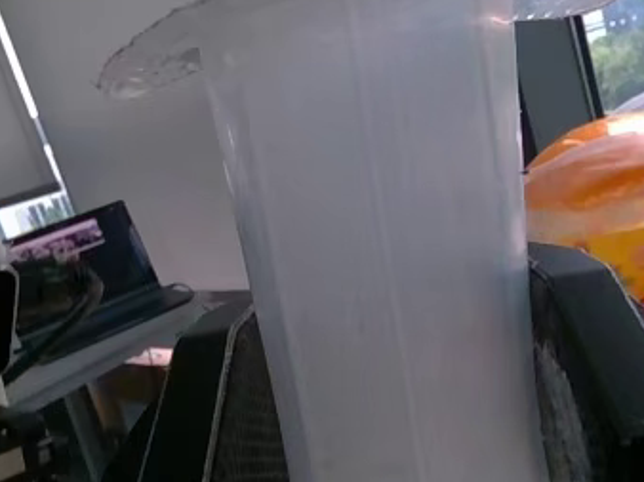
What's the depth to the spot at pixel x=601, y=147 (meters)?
Around 0.509 metres.

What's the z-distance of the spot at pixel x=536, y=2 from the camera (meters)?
Around 0.084 metres.

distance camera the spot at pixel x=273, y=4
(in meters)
Around 0.072 metres.

